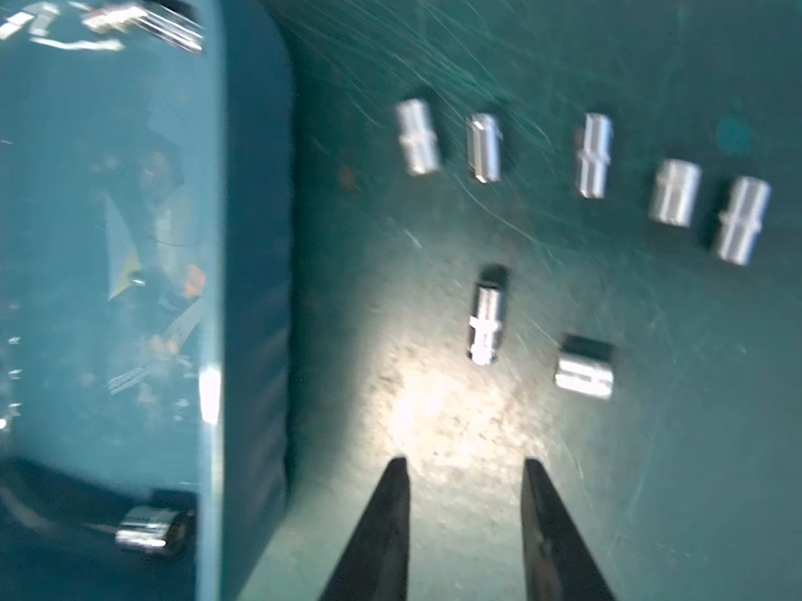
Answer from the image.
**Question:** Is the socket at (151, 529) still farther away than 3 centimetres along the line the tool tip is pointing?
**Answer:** yes

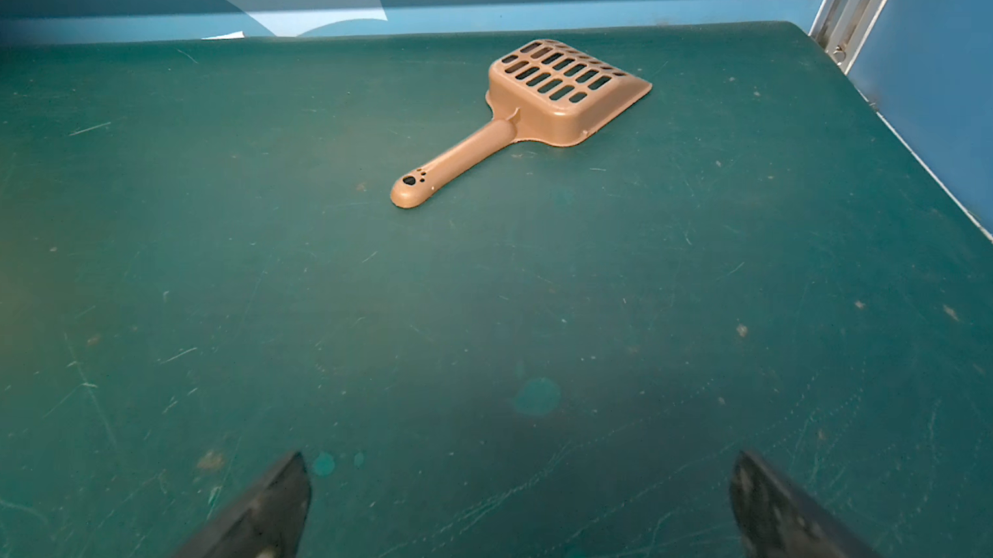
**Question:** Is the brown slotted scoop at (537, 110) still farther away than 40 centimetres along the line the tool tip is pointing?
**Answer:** no

